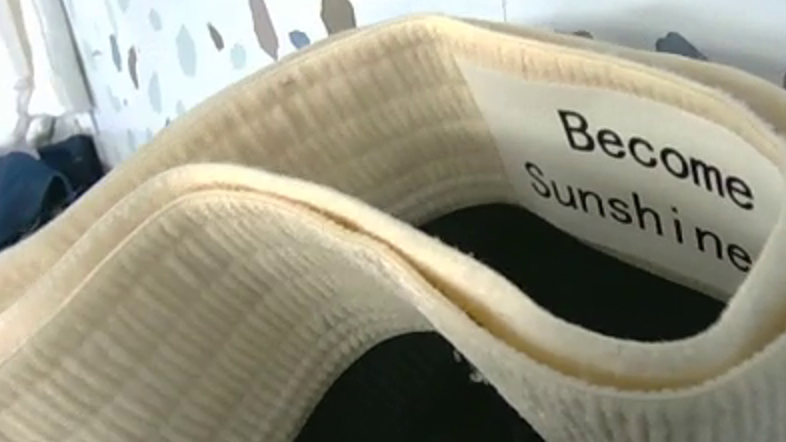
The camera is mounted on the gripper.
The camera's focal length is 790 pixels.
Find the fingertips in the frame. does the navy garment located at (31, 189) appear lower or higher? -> higher
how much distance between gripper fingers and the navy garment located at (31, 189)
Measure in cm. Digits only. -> 33.0
